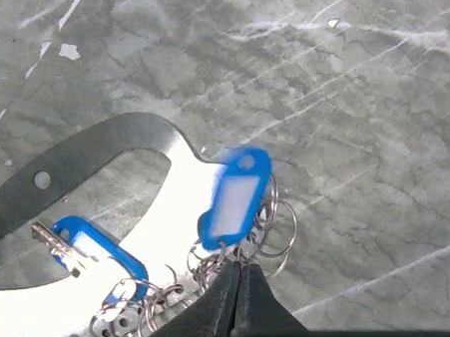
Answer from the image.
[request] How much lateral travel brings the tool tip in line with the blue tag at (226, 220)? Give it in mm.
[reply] 8 mm to the left
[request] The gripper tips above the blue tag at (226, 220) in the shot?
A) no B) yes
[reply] A
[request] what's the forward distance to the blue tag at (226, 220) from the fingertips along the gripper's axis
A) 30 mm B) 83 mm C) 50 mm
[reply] A
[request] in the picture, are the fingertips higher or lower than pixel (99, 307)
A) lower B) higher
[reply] B
